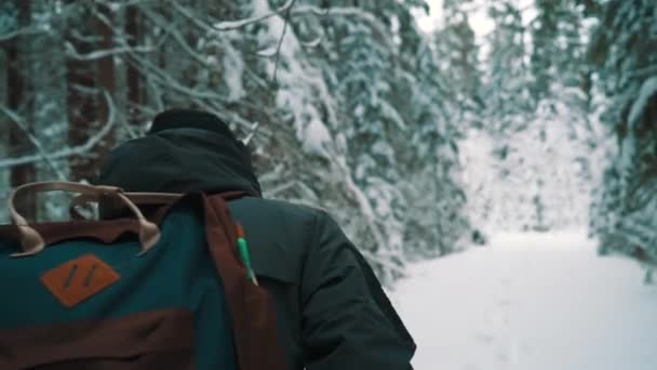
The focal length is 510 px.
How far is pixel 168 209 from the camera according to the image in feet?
4.09

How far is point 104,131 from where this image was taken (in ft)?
12.8

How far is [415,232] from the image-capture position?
1756 cm

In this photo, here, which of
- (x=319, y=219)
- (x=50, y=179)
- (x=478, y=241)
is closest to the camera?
(x=319, y=219)

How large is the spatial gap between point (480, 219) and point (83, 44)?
116 ft

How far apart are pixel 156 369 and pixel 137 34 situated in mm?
4901

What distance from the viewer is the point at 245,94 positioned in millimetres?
4949

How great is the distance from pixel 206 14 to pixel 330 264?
143 inches

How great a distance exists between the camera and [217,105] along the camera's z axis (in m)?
4.88

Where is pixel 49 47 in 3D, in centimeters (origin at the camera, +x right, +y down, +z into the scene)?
(-241, -119, 441)

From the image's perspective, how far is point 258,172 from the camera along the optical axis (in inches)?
218

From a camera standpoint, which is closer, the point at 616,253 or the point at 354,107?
the point at 354,107

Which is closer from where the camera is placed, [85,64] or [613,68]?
[85,64]

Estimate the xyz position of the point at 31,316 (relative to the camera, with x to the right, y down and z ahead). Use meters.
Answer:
(-0.60, 0.27, 1.04)

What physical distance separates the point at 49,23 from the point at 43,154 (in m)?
1.23

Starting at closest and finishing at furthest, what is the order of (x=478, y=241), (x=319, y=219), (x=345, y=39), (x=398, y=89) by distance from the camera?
1. (x=319, y=219)
2. (x=345, y=39)
3. (x=398, y=89)
4. (x=478, y=241)

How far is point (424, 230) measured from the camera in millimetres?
17859

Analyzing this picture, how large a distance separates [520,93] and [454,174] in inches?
687

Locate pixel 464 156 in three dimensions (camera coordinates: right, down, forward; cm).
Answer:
(994, -210, 3744)

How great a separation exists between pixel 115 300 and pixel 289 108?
13.4ft

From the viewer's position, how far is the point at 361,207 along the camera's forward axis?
6.13m

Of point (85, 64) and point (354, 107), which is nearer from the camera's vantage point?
point (85, 64)

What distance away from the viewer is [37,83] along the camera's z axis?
484 centimetres
